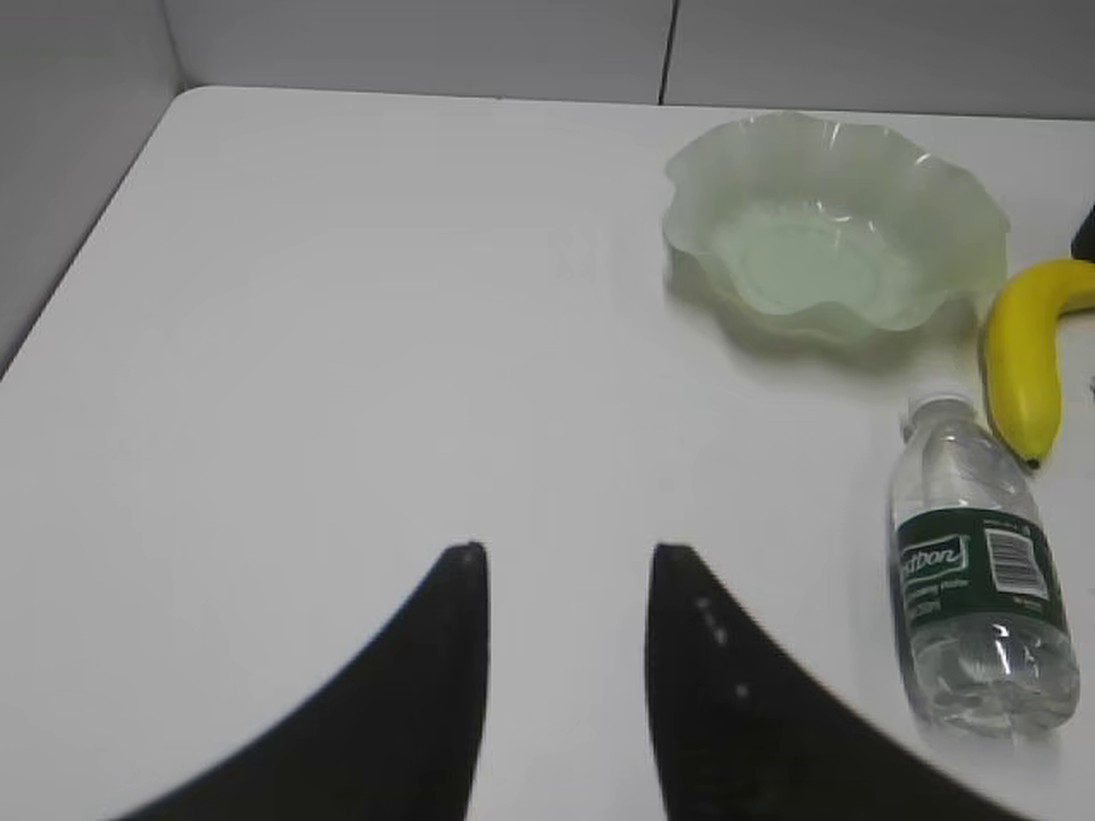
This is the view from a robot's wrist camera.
Question: Would lifting the banana straight up in the picture leave it on the left side of the image?
Answer: No

Question: Taking image rows numbered from the bottom, is the row of the banana minus the row of the bottle located at 994,659 negative or positive?
Answer: Positive

